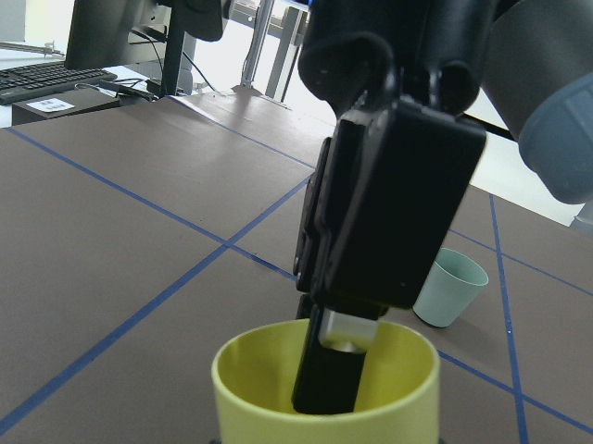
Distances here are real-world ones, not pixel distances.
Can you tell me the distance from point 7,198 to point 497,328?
0.66m

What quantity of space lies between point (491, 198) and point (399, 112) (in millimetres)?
1154

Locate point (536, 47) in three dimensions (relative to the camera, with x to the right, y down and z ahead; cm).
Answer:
(12.5, -9.1, 22.2)

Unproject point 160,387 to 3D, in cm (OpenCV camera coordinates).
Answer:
(-11.5, 13.8, 36.4)

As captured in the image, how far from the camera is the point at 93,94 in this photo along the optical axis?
3.158 ft

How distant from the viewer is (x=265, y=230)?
64.0 centimetres

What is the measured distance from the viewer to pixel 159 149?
0.76m

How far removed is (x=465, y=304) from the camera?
0.55 metres

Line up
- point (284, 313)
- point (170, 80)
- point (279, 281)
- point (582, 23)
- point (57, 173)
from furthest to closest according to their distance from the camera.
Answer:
point (170, 80)
point (57, 173)
point (279, 281)
point (284, 313)
point (582, 23)

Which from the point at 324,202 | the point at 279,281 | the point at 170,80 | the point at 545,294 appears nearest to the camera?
the point at 324,202

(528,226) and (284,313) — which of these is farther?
(528,226)

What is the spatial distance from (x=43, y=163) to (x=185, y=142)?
274 mm

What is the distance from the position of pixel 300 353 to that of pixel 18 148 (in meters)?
0.62

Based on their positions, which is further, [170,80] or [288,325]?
[170,80]

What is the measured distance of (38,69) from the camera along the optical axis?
1058 mm

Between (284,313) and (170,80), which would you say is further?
(170,80)

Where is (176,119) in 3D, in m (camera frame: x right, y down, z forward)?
(-0.255, -0.222, 0.914)

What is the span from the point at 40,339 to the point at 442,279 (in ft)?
1.42

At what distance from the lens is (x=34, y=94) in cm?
95.8

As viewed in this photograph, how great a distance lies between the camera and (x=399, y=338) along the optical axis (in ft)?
0.53

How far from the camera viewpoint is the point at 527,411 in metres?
0.48

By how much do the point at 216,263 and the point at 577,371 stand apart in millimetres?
510

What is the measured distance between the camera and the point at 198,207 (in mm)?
635
